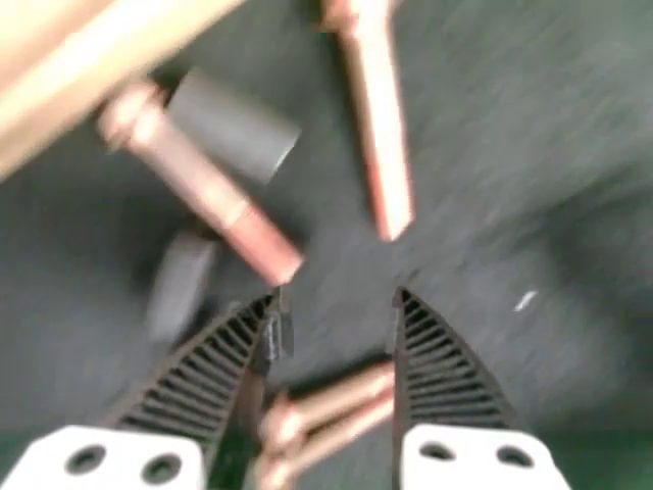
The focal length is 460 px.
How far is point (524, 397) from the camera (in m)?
0.17
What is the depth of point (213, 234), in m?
0.15
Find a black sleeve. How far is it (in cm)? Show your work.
Pixel: (233, 128)
Endpoints: (173, 92), (284, 158)
Apparent span = sqrt((284 - 173)^2 + (158 - 92)^2) = 129 px
True span: about 3.4 cm
Distance = focal length * true span / apparent span = 460 * 3.4 / 129 = 12.1 cm
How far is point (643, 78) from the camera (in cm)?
12.9
